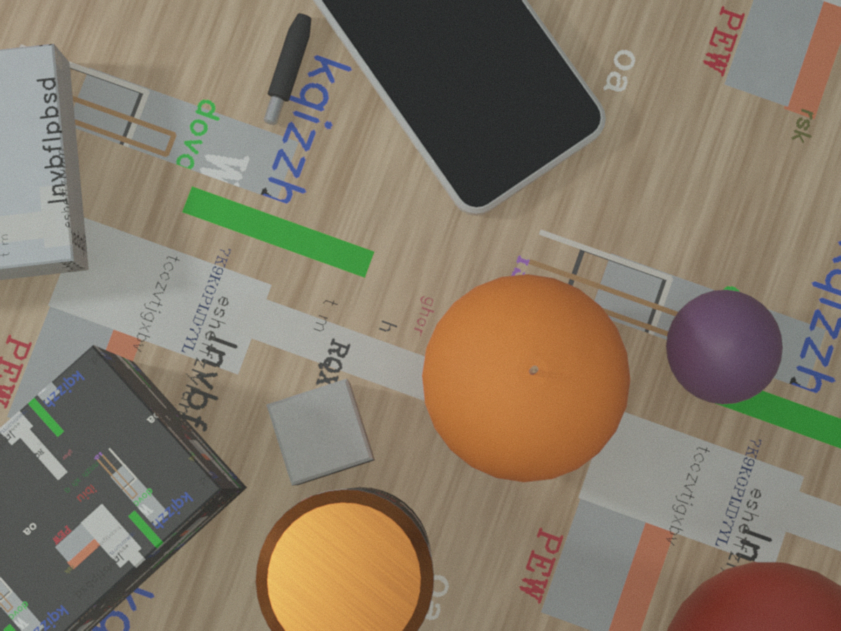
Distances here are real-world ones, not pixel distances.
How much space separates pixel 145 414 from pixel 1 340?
0.11 metres

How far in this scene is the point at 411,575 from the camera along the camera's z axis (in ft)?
1.46

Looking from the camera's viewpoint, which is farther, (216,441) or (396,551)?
(216,441)

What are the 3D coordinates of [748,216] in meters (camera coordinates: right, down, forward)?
(0.129, -0.039, 0.593)

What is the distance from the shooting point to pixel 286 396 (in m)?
0.58

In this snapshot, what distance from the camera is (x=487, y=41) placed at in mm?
592

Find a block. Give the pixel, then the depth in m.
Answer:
(320, 432), 0.553 m

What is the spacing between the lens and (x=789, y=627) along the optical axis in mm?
508

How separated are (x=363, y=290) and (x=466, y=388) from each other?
85 millimetres

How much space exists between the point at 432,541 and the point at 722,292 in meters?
0.14

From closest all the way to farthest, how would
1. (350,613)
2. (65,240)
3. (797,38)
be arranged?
(350,613), (65,240), (797,38)

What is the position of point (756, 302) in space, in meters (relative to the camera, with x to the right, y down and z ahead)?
(0.124, -0.005, 0.557)

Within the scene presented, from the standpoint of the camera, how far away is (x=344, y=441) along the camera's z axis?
0.55 m

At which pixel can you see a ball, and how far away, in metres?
(724, 347), 0.545 metres

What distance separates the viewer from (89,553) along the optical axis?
0.50m

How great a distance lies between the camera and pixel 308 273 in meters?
0.59

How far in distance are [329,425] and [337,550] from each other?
4.37 inches

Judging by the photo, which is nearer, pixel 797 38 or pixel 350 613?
pixel 350 613

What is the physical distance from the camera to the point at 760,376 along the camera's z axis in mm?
550
